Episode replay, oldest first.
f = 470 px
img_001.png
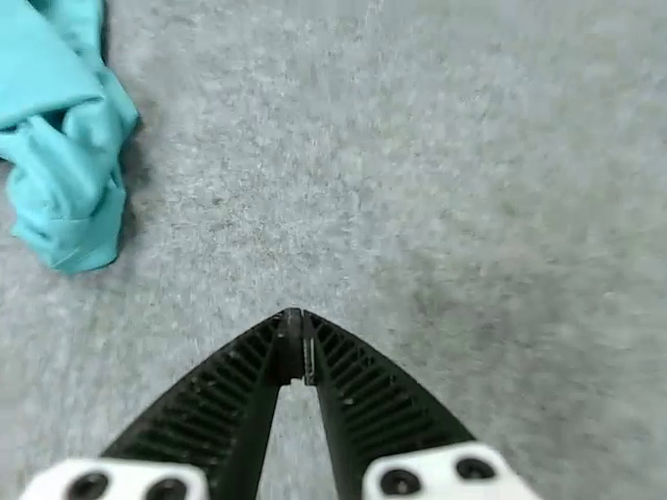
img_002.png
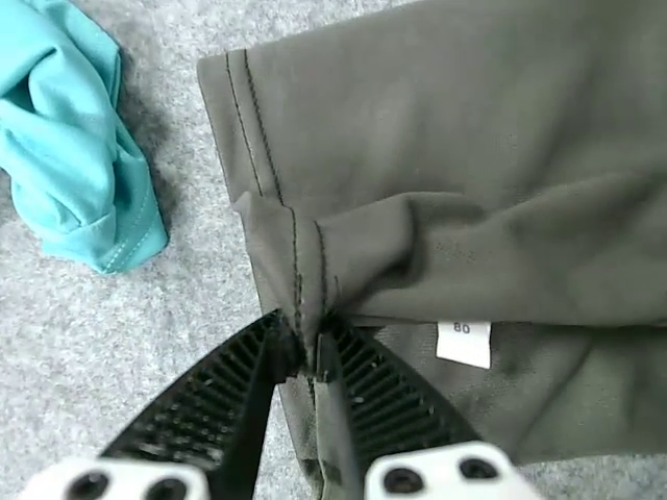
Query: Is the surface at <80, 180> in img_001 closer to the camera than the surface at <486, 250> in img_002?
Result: nope
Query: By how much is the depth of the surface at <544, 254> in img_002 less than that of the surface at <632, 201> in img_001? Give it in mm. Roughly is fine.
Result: 90 mm
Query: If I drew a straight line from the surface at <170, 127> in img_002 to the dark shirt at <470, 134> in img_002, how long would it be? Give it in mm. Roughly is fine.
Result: 113 mm
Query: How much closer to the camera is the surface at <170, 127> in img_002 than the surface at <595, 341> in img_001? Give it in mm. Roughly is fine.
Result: 36 mm
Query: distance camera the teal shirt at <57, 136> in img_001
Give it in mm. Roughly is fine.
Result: 207 mm
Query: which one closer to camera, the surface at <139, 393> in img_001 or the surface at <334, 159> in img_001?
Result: the surface at <139, 393> in img_001
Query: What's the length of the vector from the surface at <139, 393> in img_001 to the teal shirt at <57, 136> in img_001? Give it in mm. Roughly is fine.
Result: 118 mm
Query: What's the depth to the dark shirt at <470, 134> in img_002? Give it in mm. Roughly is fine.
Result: 161 mm
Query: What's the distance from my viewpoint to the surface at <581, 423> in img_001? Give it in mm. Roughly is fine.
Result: 213 mm
